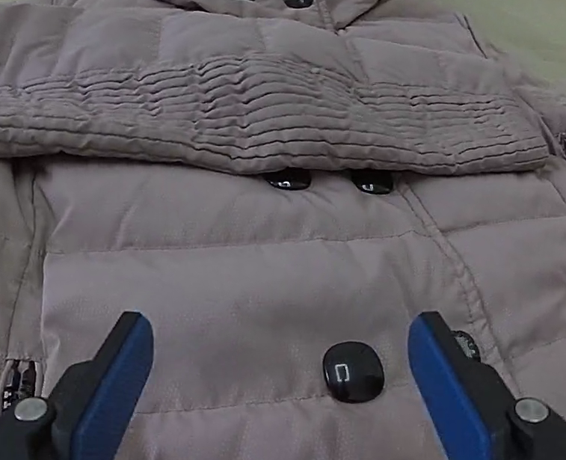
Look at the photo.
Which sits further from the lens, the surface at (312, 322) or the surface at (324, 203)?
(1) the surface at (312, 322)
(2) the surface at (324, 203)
(2) the surface at (324, 203)
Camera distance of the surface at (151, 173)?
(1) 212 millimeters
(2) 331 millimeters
(1) 212 millimeters
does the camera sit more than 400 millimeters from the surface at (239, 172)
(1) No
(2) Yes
(1) No
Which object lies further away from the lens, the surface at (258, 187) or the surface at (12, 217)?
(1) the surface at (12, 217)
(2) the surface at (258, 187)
(2) the surface at (258, 187)
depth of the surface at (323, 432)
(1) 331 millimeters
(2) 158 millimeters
(2) 158 millimeters
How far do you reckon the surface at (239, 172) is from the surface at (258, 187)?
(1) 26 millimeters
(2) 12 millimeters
(2) 12 millimeters
